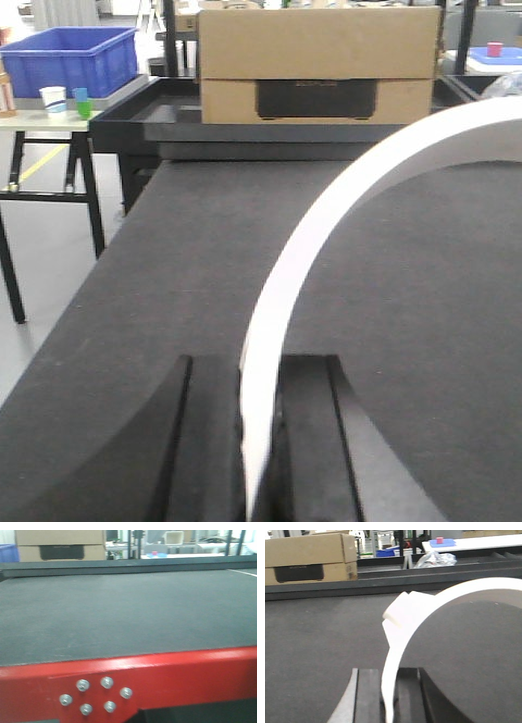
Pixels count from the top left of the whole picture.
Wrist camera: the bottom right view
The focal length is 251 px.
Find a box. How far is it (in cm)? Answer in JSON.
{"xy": [302, 557], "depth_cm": 112.6}
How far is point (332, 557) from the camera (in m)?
1.120
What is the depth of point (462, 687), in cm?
55.4
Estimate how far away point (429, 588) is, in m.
1.124
